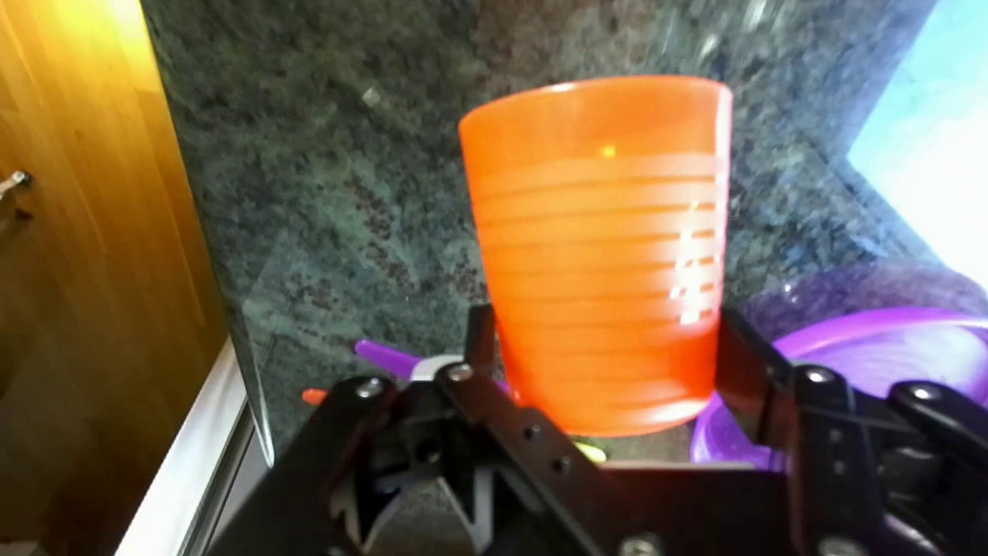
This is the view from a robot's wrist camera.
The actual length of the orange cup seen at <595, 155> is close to 9 cm.
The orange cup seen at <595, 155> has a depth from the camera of 12 cm.
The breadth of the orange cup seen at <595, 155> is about 6 cm.
